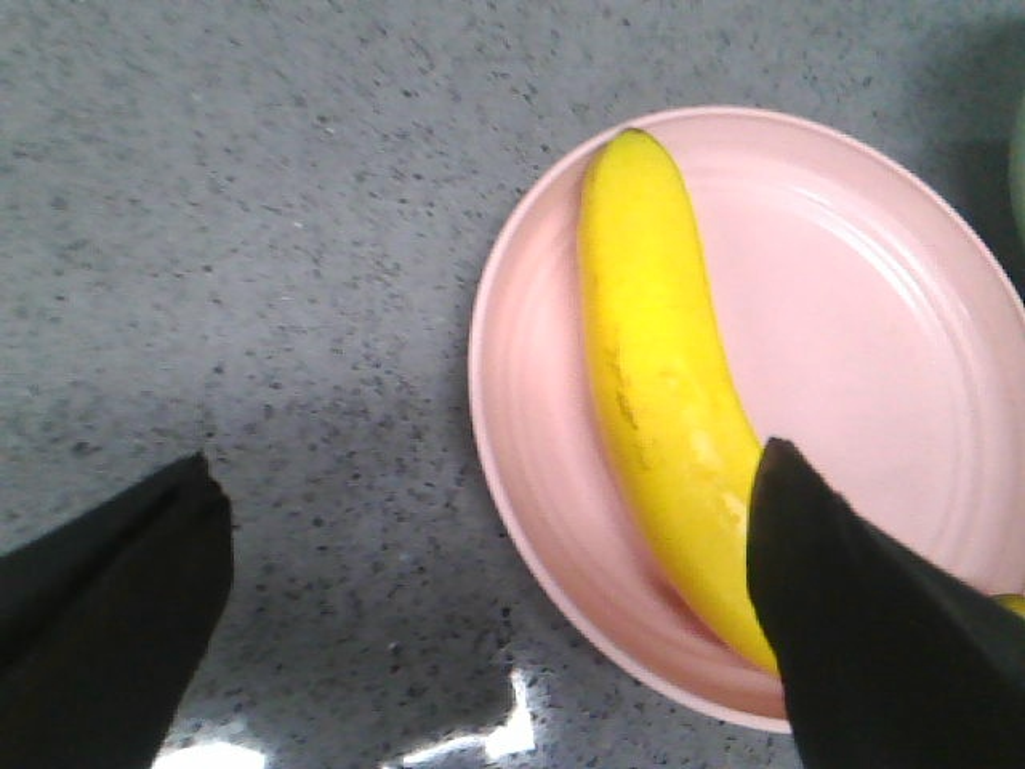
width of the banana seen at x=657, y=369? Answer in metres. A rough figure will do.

0.04 m

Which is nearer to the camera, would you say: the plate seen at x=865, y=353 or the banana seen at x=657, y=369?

The banana

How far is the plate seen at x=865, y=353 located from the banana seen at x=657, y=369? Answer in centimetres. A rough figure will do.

10 cm

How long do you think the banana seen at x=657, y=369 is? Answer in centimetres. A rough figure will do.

15 cm

